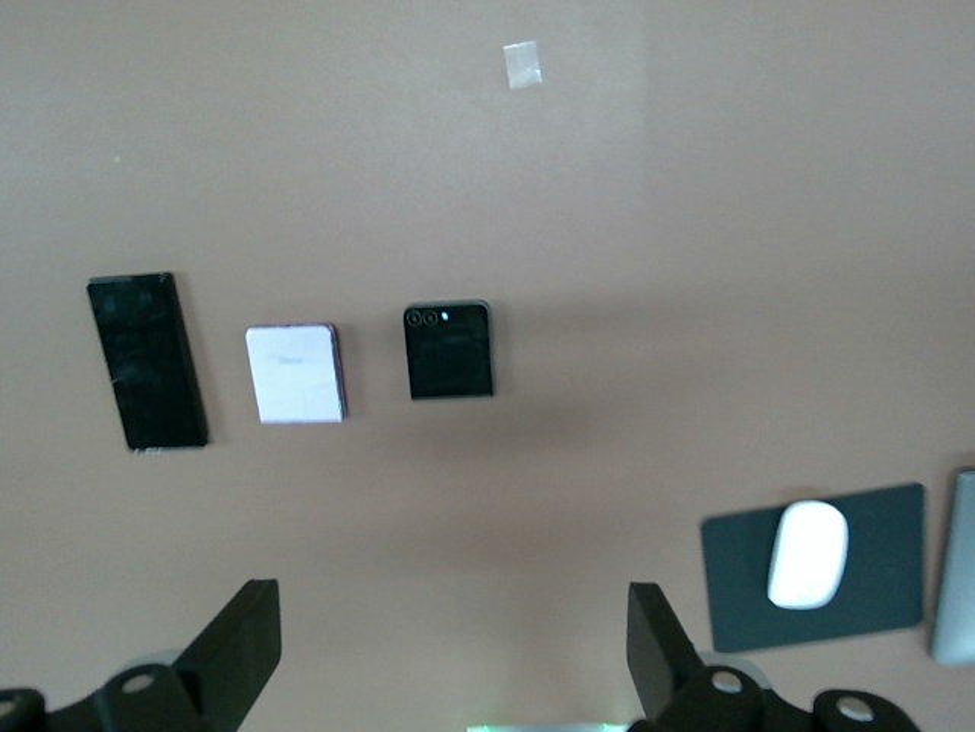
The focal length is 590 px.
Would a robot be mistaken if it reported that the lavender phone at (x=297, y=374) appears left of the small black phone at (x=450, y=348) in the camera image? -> no
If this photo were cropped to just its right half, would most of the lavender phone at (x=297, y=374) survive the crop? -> no
